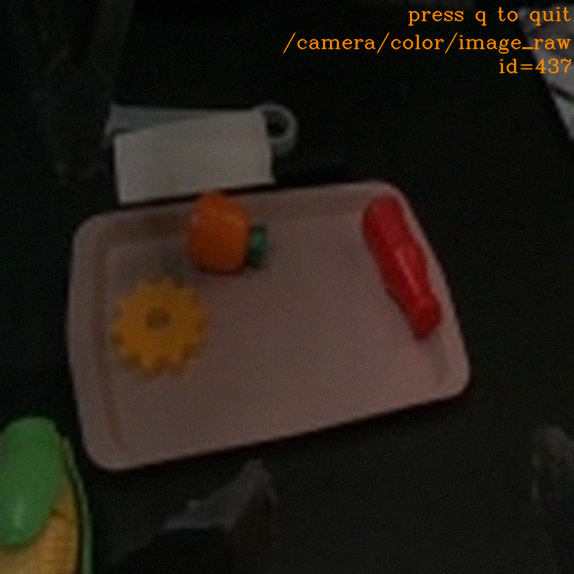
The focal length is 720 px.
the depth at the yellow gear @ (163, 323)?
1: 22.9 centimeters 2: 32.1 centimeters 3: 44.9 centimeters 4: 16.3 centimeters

3

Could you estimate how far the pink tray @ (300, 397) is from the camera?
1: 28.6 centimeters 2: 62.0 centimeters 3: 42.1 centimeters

3

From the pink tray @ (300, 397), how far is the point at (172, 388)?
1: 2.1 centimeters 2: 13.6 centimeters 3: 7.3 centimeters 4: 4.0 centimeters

3

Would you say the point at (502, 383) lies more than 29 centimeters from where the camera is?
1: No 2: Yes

2

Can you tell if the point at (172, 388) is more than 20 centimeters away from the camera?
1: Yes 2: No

1

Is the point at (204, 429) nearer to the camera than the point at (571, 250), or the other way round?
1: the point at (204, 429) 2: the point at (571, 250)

1

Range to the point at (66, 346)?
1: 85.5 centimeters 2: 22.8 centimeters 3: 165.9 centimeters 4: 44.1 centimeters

4

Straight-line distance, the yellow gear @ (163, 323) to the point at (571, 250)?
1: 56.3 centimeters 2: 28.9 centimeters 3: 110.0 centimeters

2

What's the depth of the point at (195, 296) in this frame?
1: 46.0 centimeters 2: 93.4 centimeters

1

